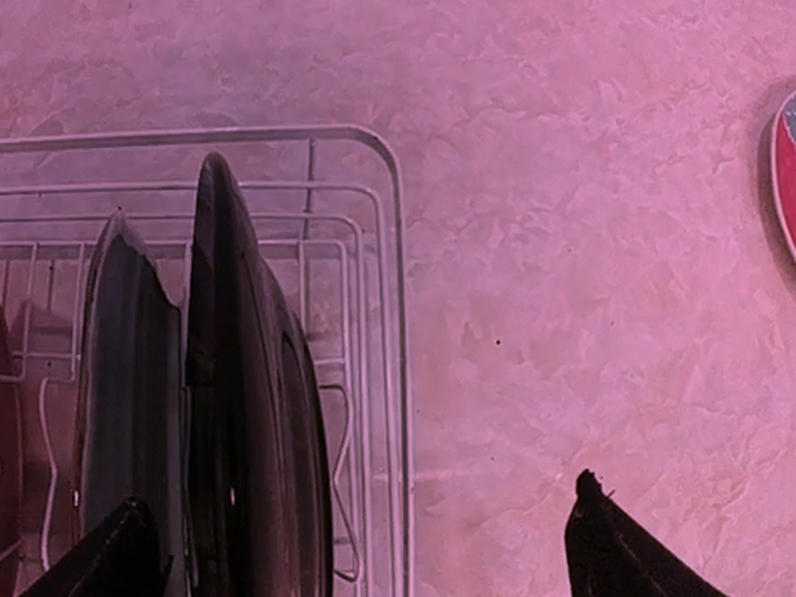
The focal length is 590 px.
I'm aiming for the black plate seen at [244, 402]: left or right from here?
left
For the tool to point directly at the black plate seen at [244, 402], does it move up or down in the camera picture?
up
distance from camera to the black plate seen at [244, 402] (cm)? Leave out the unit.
9.5
